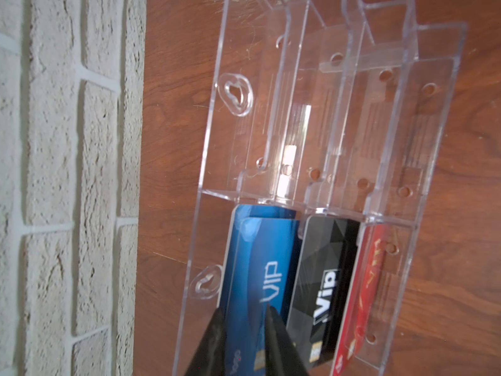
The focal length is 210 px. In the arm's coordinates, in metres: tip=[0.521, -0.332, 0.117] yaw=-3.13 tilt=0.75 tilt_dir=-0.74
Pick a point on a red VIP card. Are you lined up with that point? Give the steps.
Red VIP card: pixel (370, 276)
Spot straight below the gripper: (246, 313)
Gap right in the image: about 0.043 m
Gap up in the image: about -0.002 m
Image right, in the arm's axes = (cos(yaw), sin(yaw)) = (cos(-3.13), sin(-3.13)) = (-1.000, -0.012)
Image up, in the arm's axes = (-sin(yaw), cos(yaw)) = (0.012, -1.000)
Move = gap right * image right + gap up * image up = 0.043 * (-1.000, -0.012) + (-0.002) * (0.012, -1.000) = (-0.043, 0.001) m
Target = tip + move = (0.521, -0.332) + (-0.043, 0.001) = (0.478, -0.331) m
Length of the move = sqrt((-0.043)^2 + 0.001^2) = 0.043 m
Lined up (within 0.02 m)? 0.043 >= 0.02, so no
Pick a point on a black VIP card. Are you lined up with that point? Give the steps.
Black VIP card: pixel (328, 276)
Spot straight below the gripper: (246, 313)
Gap right in the image: about 0.027 m
Gap up in the image: about 0.010 m
Image right, in the arm's axes = (cos(yaw), sin(yaw)) = (cos(-3.13), sin(-3.13)) = (-1.000, -0.012)
Image up, in the arm's axes = (-sin(yaw), cos(yaw)) = (0.012, -1.000)
Move = gap right * image right + gap up * image up = 0.027 * (-1.000, -0.012) + 0.010 * (0.012, -1.000) = (-0.027, -0.010) m
Target = tip + move = (0.521, -0.332) + (-0.027, -0.010) = (0.494, -0.342) m
Length of the move = sqrt((-0.027)^2 + (-0.010)^2) = 0.029 m
Lined up (within 0.02 m)? 0.029 >= 0.02, so no
